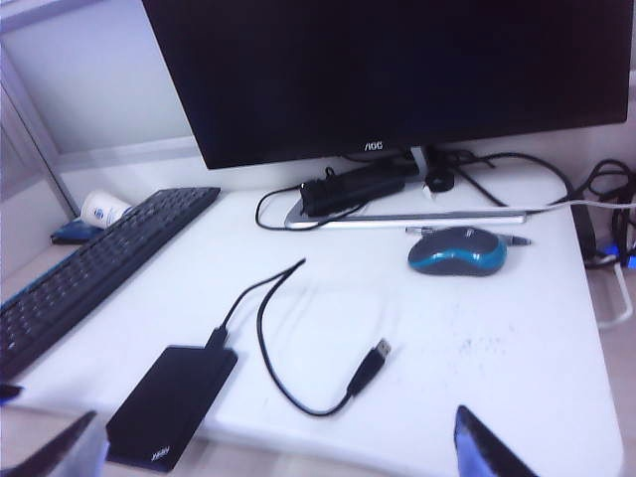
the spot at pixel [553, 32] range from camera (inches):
17.3
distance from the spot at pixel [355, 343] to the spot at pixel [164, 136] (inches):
23.5
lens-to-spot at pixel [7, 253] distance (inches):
34.0
